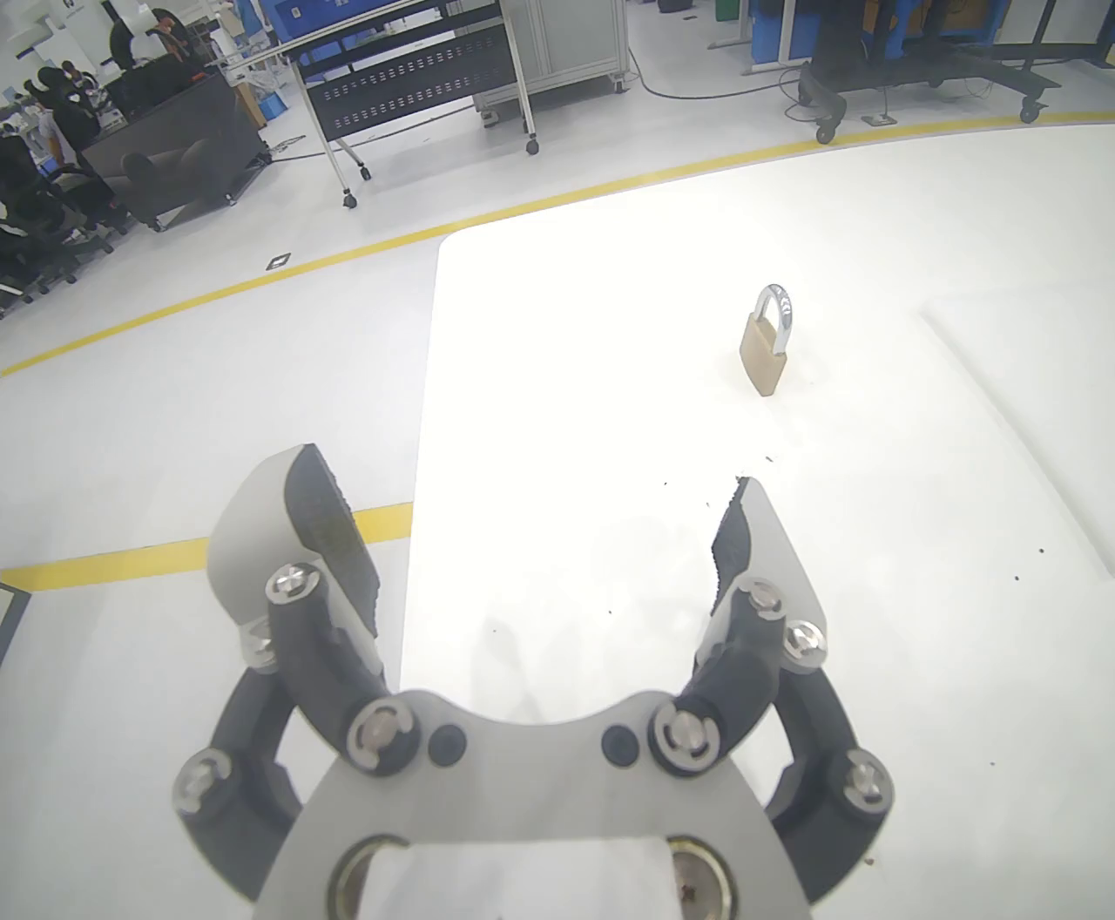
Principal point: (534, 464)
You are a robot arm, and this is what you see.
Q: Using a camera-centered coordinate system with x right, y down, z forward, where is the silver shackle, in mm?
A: 137, -100, 242
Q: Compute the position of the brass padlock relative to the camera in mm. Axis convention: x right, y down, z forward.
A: 140, -71, 257
